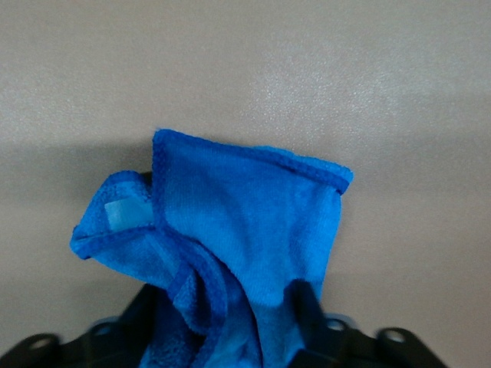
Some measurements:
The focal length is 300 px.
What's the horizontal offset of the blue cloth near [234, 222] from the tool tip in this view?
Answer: About 0.5cm to the right.
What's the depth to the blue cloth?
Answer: 12.3cm.
